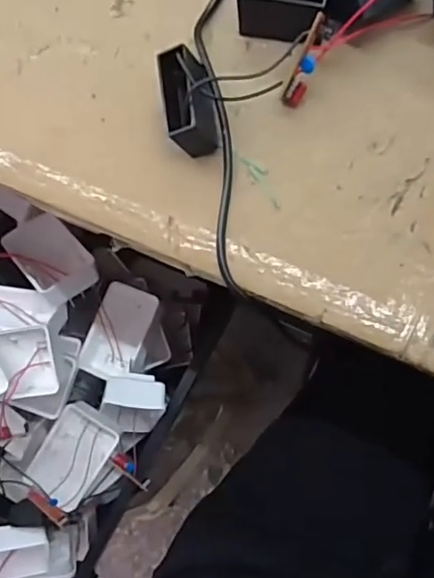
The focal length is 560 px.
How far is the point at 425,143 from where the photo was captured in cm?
31.3

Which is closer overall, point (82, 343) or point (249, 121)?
point (249, 121)

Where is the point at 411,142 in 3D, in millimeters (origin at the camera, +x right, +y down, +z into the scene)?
(105, -78, 314)

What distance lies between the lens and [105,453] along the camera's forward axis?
495 mm

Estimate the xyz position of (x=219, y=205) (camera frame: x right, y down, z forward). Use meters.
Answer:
(0.002, -0.045, 0.317)

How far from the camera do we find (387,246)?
304 millimetres

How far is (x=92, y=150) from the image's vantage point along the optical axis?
340 millimetres

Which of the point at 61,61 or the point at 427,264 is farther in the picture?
the point at 61,61

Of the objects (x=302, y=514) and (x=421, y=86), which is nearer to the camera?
(x=421, y=86)

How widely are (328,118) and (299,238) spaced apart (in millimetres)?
70

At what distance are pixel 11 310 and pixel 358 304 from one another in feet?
1.170

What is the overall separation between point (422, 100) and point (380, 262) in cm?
9.2

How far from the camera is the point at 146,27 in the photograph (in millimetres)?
355

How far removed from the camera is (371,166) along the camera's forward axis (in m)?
0.315

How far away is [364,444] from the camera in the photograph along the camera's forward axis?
0.475 m

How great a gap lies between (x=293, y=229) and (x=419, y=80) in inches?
4.18

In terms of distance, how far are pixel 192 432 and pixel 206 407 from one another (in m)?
0.054

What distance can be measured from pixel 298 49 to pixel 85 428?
1.178 ft

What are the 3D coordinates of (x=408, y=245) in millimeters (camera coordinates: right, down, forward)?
(102, -22, 302)

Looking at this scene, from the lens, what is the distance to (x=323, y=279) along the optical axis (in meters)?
0.302

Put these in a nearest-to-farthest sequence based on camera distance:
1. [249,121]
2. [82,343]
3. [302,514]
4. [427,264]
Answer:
[427,264] < [249,121] < [302,514] < [82,343]

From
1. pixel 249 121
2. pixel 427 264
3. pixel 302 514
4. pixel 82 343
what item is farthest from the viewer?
pixel 82 343

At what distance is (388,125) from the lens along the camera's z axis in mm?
317
